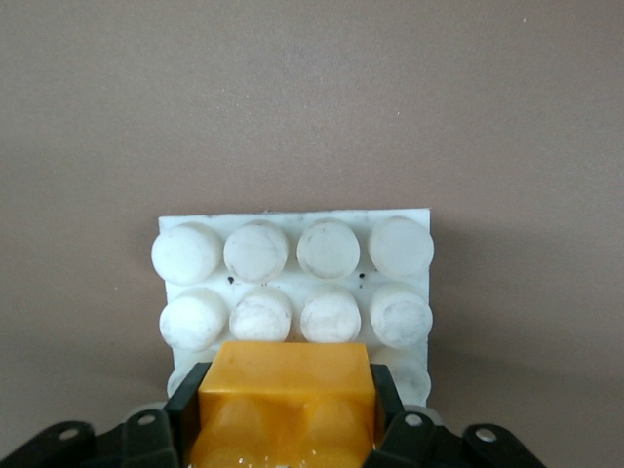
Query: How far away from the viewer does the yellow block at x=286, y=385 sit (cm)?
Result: 13.0 cm
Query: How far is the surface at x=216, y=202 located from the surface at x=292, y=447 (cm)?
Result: 11.2 cm
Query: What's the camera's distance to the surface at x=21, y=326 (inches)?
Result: 7.6 in
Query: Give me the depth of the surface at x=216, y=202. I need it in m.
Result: 0.182 m
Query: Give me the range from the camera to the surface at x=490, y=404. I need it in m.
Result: 0.198 m
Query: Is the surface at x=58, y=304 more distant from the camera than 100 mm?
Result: yep
